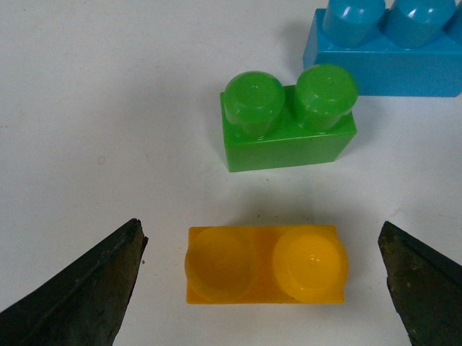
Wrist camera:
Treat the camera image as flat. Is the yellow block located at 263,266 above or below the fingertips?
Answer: below
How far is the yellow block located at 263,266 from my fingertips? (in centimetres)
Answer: 1.8
